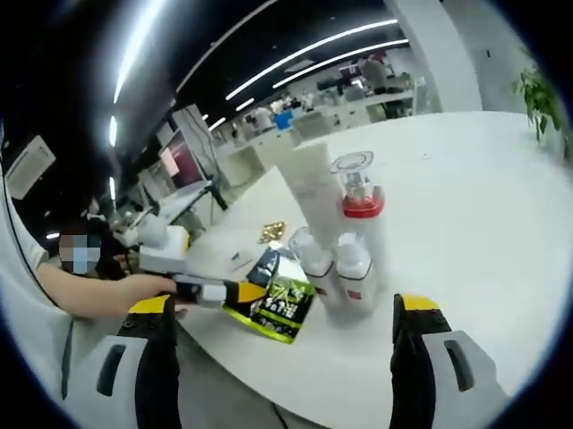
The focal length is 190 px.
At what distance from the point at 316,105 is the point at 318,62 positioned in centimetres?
121.1

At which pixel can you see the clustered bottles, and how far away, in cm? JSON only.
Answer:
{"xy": [345, 241], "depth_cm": 14.7}

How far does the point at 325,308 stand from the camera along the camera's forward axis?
0.746 ft

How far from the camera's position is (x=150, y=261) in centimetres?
19.5

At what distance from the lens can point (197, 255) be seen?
54.0cm

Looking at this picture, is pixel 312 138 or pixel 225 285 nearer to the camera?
pixel 225 285

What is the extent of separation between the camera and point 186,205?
622mm

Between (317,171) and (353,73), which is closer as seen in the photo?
(317,171)

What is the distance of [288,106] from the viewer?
173.34 inches

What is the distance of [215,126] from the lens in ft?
14.517

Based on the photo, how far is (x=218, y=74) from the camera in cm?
314.6

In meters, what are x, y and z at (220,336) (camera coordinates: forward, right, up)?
(0.253, -0.102, -0.198)

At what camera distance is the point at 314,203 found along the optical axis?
0.634ft

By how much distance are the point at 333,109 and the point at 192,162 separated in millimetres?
2150

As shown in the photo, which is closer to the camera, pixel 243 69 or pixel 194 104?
pixel 243 69

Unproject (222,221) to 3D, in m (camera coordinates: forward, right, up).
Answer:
(0.670, -0.222, -0.021)

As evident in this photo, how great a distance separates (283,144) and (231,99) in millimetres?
2795

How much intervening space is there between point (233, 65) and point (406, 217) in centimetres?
442.6
